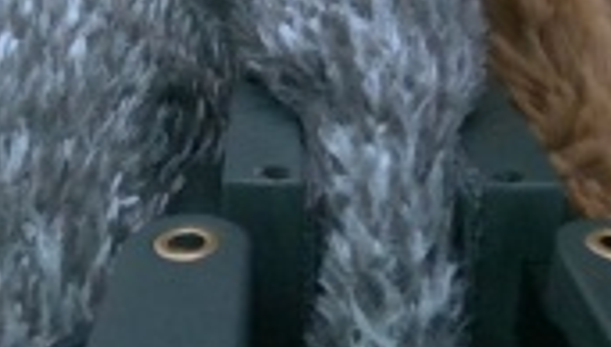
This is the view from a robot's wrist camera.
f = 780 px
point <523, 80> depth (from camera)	113 mm
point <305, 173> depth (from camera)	84 mm
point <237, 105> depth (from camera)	94 mm
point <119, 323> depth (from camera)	65 mm
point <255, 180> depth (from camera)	81 mm
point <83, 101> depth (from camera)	104 mm
